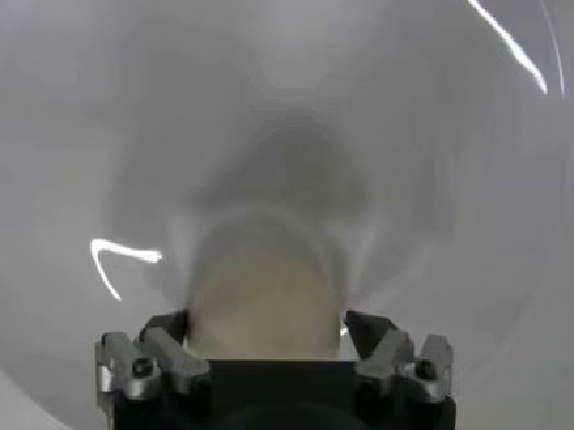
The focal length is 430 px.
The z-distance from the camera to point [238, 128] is 8.8 in.
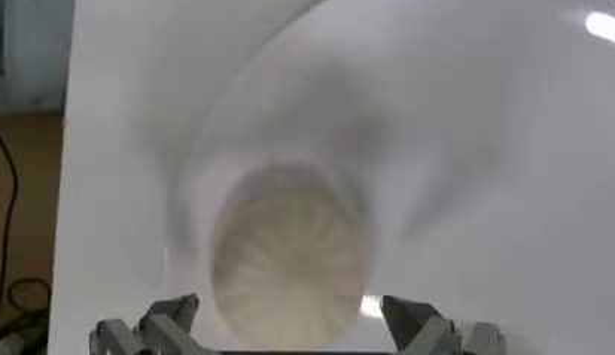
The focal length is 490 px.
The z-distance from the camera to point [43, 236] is 38.2 in.
